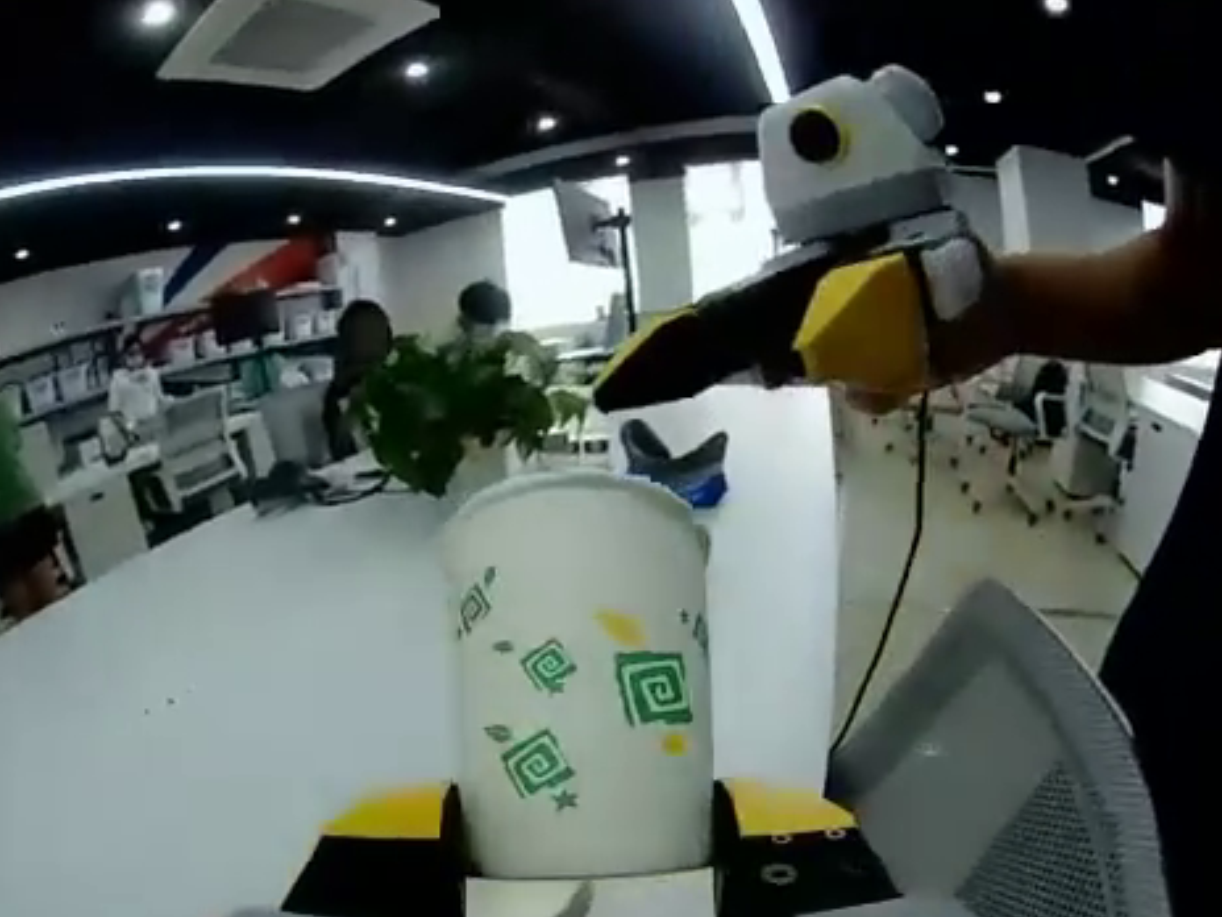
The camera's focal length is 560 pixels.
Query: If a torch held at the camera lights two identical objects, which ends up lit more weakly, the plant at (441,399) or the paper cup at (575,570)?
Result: the plant
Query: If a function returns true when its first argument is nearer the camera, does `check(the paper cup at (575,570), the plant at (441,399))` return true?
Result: yes
